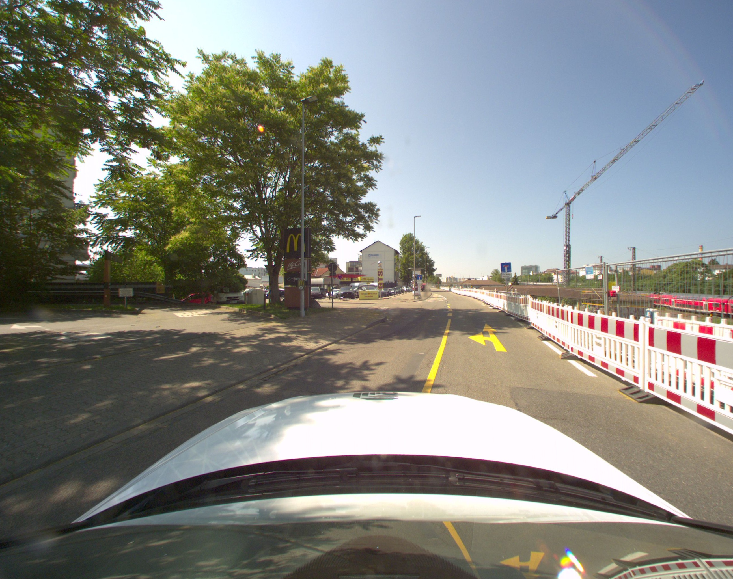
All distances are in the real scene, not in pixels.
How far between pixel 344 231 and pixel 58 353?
1387cm

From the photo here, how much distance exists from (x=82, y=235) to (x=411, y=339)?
2165 cm

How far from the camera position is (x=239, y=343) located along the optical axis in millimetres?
7390

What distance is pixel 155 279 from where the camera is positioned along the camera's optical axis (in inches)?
982

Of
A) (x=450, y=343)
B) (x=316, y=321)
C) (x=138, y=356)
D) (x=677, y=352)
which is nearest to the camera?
(x=677, y=352)

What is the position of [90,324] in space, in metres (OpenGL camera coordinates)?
(-11.33, -1.44, -11.05)

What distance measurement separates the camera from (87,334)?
8.52 meters

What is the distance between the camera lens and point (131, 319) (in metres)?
12.4

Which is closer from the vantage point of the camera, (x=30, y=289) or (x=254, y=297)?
(x=30, y=289)

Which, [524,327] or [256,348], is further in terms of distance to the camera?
[524,327]

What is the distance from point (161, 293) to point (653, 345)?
85.2ft

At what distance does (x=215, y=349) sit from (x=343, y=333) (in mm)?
3984

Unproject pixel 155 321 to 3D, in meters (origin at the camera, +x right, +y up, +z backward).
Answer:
(-9.31, -1.43, -11.82)

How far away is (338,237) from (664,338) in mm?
17853

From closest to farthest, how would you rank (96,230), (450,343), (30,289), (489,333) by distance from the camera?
(450,343), (489,333), (30,289), (96,230)

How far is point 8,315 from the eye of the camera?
12996mm

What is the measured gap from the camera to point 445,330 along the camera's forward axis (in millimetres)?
9734

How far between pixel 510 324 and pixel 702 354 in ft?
26.5

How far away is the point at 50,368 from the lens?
4.94m

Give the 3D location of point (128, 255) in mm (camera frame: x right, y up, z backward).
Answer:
(-18880, 2473, -21288)

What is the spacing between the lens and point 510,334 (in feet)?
28.6

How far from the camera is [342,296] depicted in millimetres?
35324
